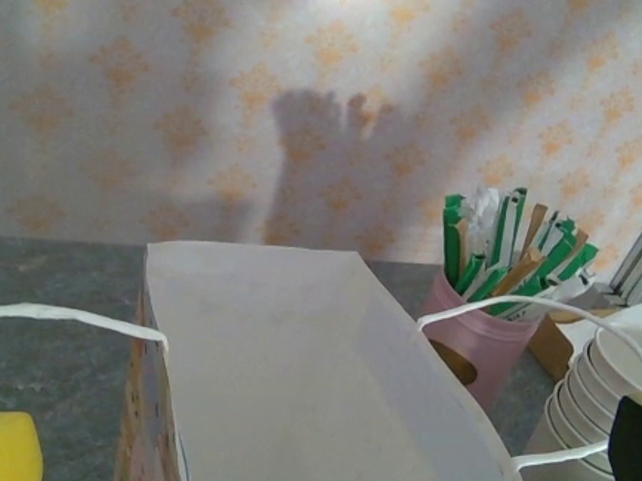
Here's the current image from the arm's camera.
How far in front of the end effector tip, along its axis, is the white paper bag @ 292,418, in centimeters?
21.5cm
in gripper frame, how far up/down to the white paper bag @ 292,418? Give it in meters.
0.217m down
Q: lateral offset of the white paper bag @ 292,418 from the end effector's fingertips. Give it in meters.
0.020m left
